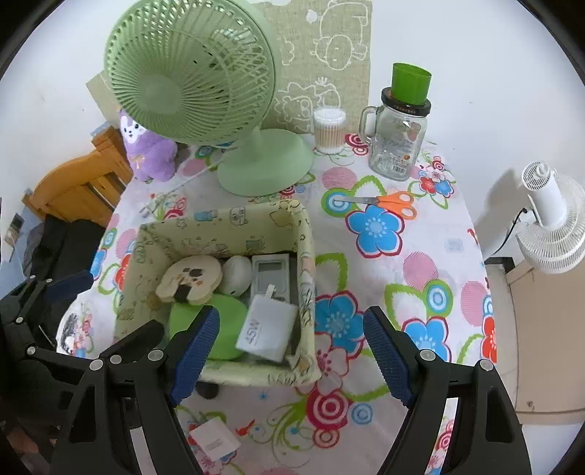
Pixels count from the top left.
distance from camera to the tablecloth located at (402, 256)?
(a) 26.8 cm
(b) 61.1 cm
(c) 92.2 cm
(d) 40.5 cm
a
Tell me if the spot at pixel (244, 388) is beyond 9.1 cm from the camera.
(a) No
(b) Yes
b
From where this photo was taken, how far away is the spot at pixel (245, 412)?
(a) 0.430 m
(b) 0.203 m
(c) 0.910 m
b
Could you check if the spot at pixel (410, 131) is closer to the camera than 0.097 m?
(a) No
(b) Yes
a
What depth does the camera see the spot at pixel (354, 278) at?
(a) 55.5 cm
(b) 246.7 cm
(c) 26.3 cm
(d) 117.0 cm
c
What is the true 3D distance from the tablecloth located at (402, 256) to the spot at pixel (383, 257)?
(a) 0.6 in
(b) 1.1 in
b
